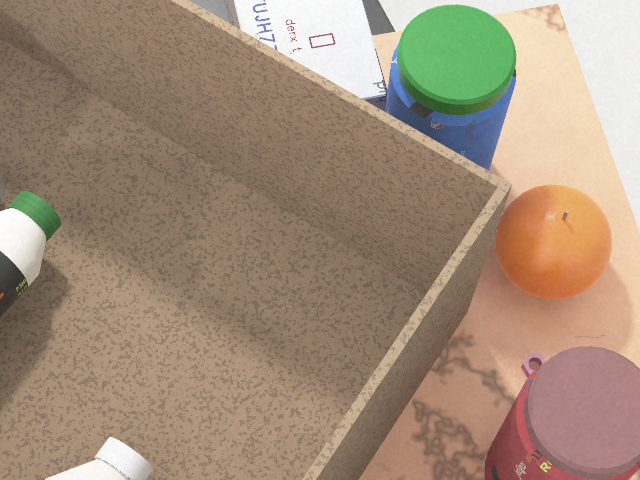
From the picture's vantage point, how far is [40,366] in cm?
74.0

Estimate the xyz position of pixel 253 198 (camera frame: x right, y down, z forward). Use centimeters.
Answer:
(-4.2, -2.6, 79.0)

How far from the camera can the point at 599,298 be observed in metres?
0.77

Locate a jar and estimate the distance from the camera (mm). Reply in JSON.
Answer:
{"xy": [454, 79], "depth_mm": 674}

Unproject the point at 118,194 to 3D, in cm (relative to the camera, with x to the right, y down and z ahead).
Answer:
(-12.7, -2.9, 78.9)

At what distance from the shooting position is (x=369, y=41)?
76.4 centimetres

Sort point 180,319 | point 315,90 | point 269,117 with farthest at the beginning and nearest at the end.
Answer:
point 180,319, point 269,117, point 315,90

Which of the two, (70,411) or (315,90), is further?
(70,411)

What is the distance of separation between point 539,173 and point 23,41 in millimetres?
345

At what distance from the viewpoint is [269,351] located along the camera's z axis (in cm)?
74.7

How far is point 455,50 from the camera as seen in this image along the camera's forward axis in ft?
2.24

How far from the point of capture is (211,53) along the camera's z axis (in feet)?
2.21

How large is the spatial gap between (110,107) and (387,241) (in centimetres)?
21.2

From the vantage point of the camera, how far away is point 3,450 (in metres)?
0.72

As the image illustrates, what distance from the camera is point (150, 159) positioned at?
80.0cm

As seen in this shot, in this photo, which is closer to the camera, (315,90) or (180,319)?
(315,90)

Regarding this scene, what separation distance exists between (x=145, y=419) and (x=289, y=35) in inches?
9.70

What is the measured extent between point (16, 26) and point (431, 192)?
314mm
